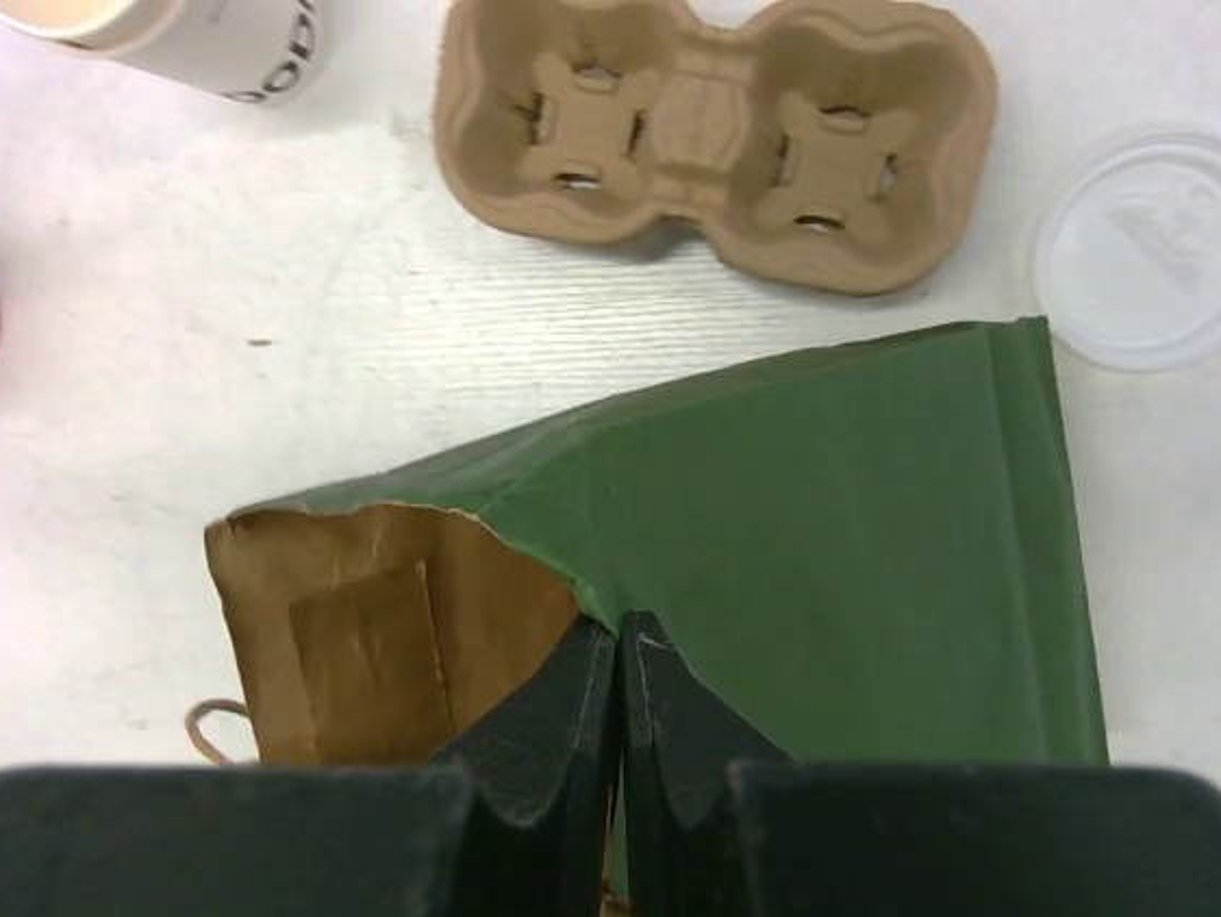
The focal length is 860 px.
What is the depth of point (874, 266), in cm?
32.9
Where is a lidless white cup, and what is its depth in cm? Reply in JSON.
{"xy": [253, 53], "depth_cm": 35.4}
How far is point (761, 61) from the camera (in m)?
0.328
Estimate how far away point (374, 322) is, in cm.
42.1
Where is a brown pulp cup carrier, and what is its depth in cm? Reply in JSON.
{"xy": [817, 131], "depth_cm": 35.8}
